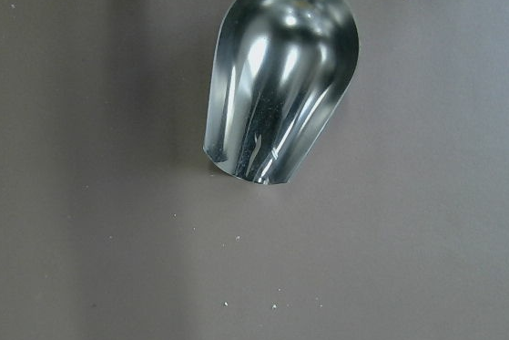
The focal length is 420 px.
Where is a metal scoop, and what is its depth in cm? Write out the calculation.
Location: (279, 78)
Endpoints: (212, 67), (348, 85)
Apparent size = √((348 − 212)² + (85 − 67)²) = 137 px
True size ≈ 9.5 cm
Depth = focal length × true size ÷ apparent size = 420 × 9.5 ÷ 137 = 29.1 cm
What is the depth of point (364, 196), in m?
0.34
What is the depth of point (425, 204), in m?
0.34
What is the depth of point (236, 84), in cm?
29.8
